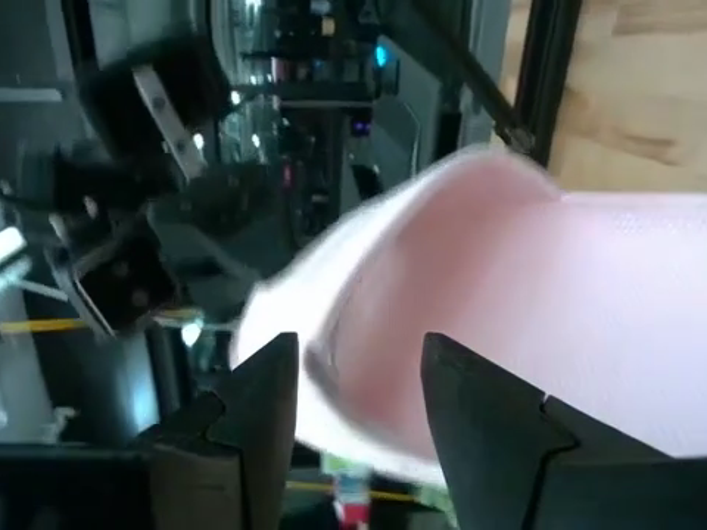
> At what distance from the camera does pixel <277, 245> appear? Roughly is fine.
20 cm
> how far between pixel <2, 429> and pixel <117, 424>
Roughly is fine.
83 cm
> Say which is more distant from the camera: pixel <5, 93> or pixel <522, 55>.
Pixel <5, 93>
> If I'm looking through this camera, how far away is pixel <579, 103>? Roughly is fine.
51 cm
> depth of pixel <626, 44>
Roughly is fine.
44 cm
